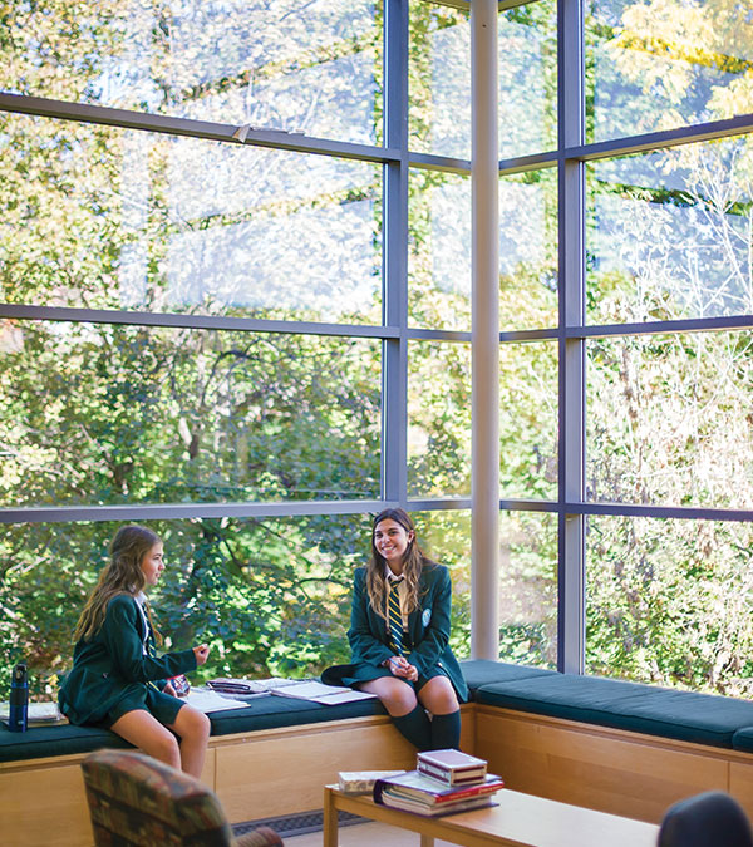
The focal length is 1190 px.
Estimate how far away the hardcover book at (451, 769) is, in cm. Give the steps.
Edge pixels: (417, 754), (485, 779)
True size ≈ 23.4 cm
Size in pixels = √((485 − 417)² + (779 − 754)²) = 72 px
Distance from the camera = focal length × true size ÷ size in pixels = 1190 × 23.4 ÷ 72 = 386.8 cm
